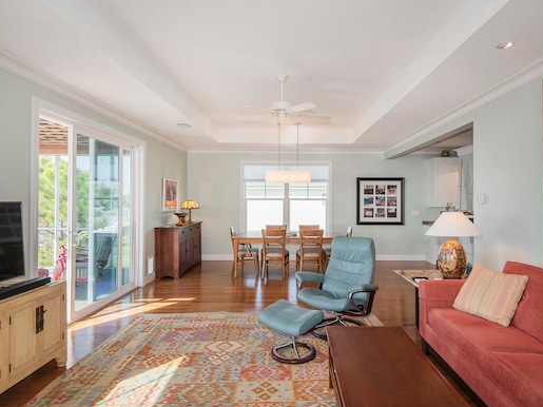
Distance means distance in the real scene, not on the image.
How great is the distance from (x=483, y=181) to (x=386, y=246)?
12.7ft

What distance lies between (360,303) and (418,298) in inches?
26.6

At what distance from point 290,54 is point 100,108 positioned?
2430mm

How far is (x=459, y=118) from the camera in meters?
3.97

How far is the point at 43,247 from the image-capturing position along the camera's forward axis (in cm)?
482

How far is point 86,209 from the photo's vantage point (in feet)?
13.5

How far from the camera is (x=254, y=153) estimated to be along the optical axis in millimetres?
7310

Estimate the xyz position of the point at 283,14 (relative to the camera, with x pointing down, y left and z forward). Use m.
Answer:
(-1.46, -0.10, 2.48)

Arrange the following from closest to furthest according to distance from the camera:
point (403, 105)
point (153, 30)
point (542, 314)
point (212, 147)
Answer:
point (542, 314)
point (153, 30)
point (403, 105)
point (212, 147)

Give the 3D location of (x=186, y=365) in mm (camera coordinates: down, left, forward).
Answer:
(1365, 711, 2815)

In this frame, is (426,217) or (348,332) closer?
(348,332)

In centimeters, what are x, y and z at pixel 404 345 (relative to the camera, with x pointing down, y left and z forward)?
(96, -90, 213)

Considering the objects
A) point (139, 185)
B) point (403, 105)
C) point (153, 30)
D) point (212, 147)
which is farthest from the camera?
point (212, 147)

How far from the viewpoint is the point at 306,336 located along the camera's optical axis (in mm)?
3268

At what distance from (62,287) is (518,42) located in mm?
4035

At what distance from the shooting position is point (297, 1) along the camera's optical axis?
2314 millimetres

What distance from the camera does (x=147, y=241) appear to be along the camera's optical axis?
217 inches

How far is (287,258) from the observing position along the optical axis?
19.2 ft

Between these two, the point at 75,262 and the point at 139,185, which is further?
the point at 139,185

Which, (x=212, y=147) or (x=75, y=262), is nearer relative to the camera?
(x=75, y=262)

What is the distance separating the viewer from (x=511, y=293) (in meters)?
2.35

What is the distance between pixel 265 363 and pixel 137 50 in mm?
3067

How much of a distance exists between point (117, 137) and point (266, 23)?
116 inches
